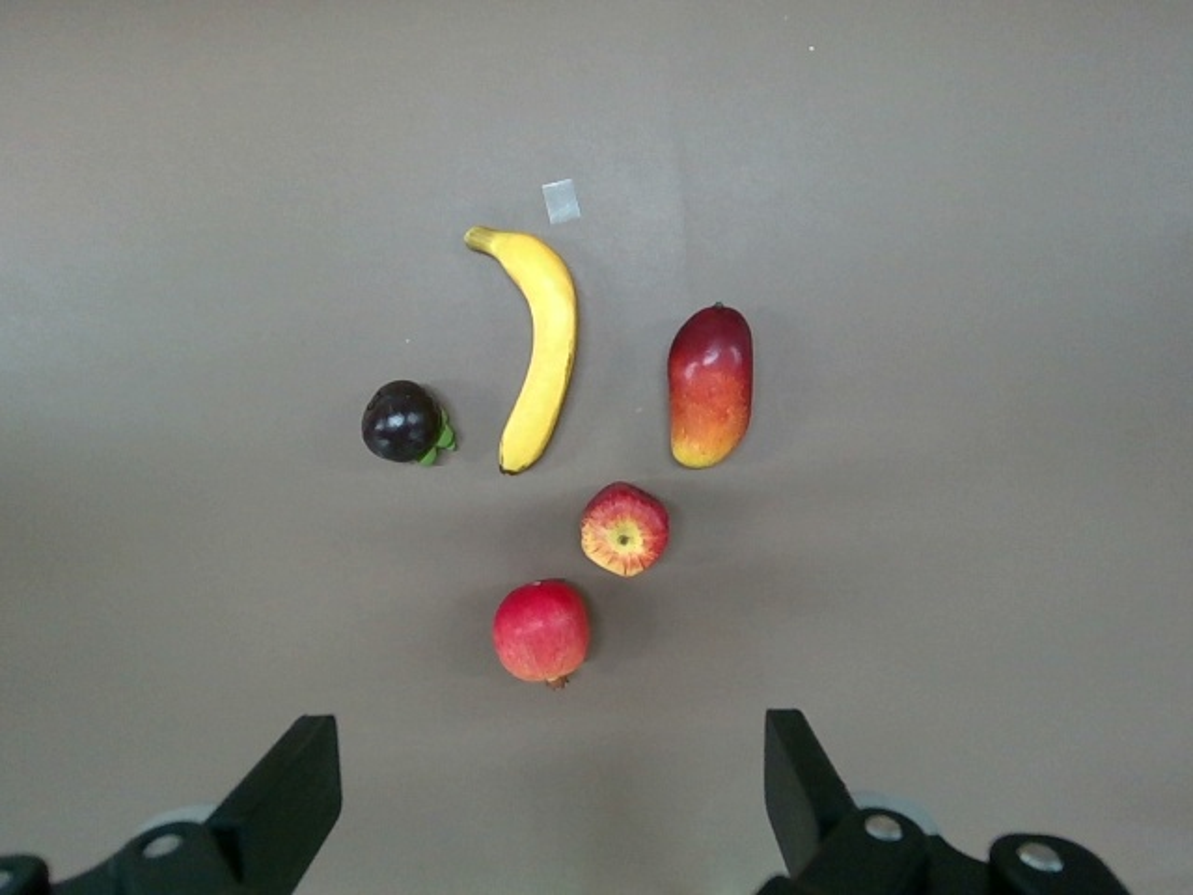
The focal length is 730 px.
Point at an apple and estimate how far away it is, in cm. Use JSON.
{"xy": [623, 530], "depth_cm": 54.1}
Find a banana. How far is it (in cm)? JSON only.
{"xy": [535, 347], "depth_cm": 54.7}
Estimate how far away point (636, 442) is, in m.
0.588
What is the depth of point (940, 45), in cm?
52.5
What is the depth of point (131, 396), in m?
0.595
